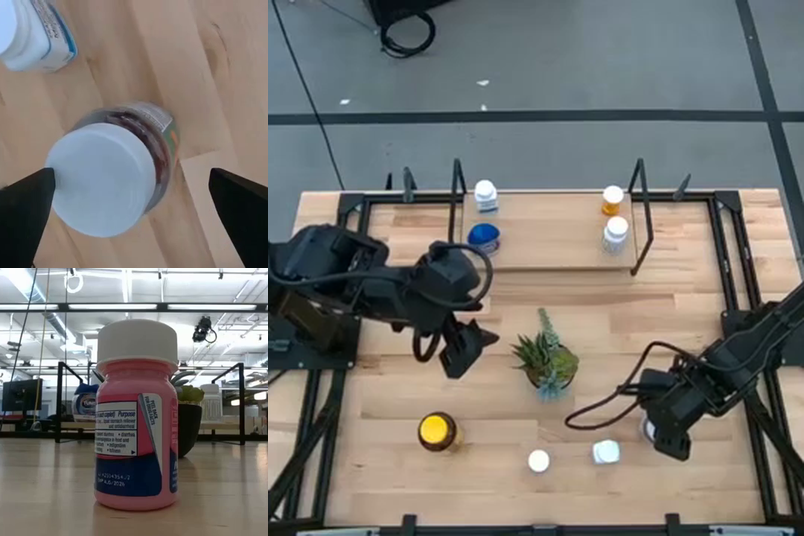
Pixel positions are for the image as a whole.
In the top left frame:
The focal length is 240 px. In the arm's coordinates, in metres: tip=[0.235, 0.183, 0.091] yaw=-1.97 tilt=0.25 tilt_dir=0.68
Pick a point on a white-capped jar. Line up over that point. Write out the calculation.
White-capped jar: at (110, 175)
Going straight down, the gripper lands at: (136, 177)
Gap right in the picture ≈ -0.010 m
Gap up in the picture ≈ 0.005 m
Picture right, in the arm's axes = (cos(yaw), sin(yaw)) = (cos(-1.97), sin(-1.97)) = (-0.389, -0.921)
Picture up, in the arm's axes = (-sin(yaw), cos(yaw)) = (0.921, -0.389)
Move = gap right · picture right + gap up · picture up = -0.010 · (-0.389, -0.921) + 0.005 · (0.921, -0.389) = (0.008, 0.007) m
New position = tip + move = (0.235, 0.183) + (0.008, 0.007) = (0.243, 0.190) m
Length of the move = √(0.008² + 0.007²) = 0.011 m
Already lined up (within 0.02 m)? 0.011 < 0.02, so yes
